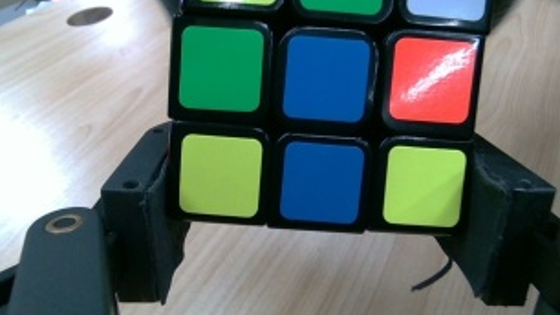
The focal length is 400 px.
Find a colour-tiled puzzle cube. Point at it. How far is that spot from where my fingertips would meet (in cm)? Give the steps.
Where the fingertips would meet: pixel (300, 148), depth ~ 11.2 cm
Colour-tiled puzzle cube: pixel (332, 24), depth ~ 7.9 cm
Forward = object depth - fingertip depth = 7.9 - 11.2 = -3.3 cm
Right of the fingertips ~ 0.4 cm
Down from the fingertips ~ -2.5 cm
Straight-line distance = sqrt(forward**2 + right**2 + down**2) = sqrt((-3.3)**2 + 0.4**2 + (-2.5)**2) = 4.2 cm
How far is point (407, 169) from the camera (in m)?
0.080
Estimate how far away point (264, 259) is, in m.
0.183
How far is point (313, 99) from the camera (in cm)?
8.0
